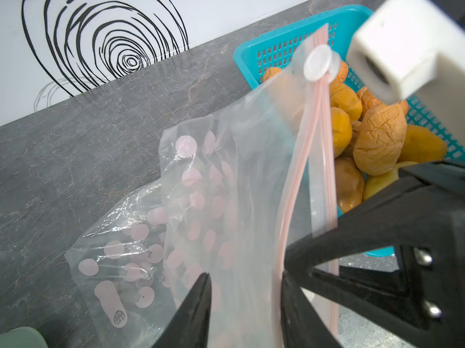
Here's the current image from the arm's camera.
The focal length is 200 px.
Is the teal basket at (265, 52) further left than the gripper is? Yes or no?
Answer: No
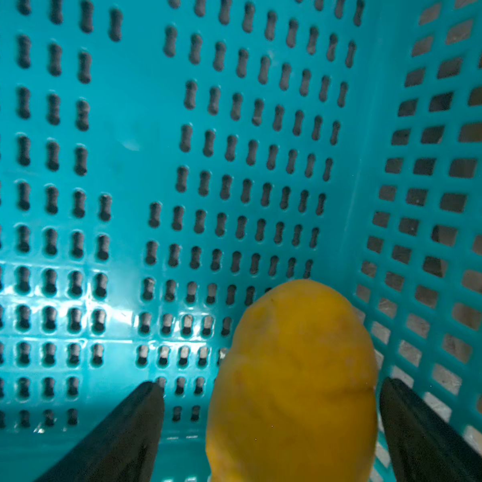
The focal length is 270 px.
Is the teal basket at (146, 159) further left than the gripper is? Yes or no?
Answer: Yes
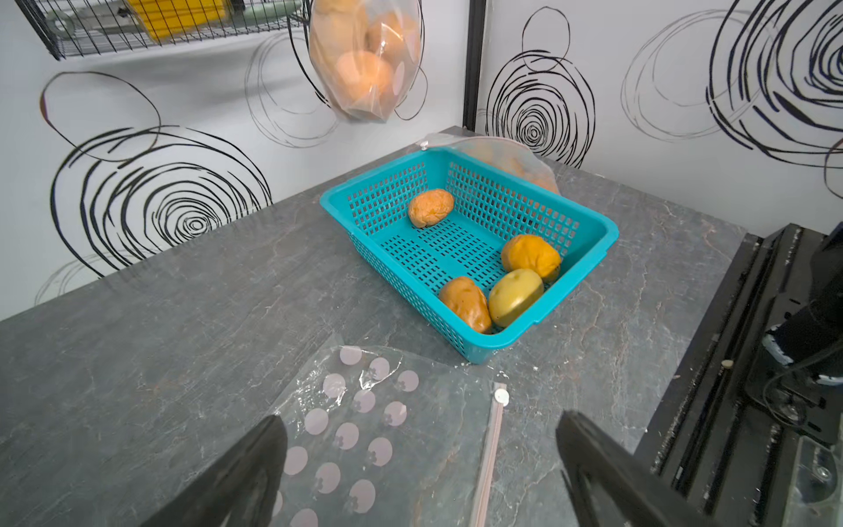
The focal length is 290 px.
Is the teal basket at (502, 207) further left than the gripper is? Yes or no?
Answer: No
